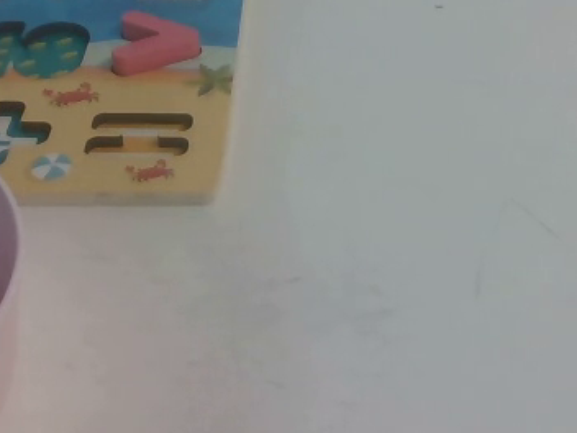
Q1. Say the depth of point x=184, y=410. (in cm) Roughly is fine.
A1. 28

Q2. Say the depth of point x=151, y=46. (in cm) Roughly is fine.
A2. 39

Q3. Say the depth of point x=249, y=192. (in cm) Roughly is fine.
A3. 34

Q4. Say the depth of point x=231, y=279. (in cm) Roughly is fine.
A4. 31

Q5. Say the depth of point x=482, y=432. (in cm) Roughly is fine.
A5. 26

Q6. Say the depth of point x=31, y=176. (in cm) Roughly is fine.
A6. 35

